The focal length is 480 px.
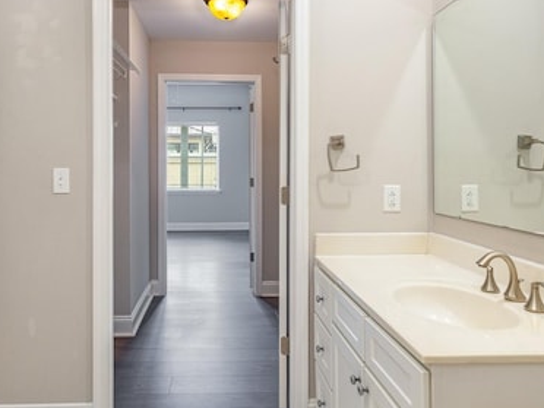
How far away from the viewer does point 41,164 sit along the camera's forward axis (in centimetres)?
212

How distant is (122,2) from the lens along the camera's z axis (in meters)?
3.45

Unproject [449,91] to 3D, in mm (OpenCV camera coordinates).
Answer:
(771, -495, 2137)

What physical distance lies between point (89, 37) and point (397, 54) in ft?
4.71

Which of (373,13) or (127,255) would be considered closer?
(373,13)

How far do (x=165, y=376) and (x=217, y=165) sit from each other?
6670 mm

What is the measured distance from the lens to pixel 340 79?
227 centimetres

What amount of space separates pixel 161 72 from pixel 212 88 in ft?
14.0

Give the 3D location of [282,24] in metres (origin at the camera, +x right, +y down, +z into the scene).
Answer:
(0.05, -0.92, 2.41)

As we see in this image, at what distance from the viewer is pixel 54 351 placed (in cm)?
218

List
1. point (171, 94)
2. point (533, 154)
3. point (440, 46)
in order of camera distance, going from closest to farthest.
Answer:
point (533, 154) → point (440, 46) → point (171, 94)

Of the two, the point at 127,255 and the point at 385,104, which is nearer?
the point at 385,104

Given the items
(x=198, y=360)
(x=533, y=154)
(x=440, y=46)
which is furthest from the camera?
(x=198, y=360)

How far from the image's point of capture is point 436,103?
2257 mm

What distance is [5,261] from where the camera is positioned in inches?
83.7

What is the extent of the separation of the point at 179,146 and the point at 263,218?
4.89 meters

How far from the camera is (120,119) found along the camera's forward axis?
11.7ft

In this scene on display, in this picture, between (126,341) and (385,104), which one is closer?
(385,104)

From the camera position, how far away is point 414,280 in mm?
1843

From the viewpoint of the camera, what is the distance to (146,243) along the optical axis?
437cm

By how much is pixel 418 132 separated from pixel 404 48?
1.32 ft

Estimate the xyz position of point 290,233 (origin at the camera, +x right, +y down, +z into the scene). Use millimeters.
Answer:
(84, 140, 2363)

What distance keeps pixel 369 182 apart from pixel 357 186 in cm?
6
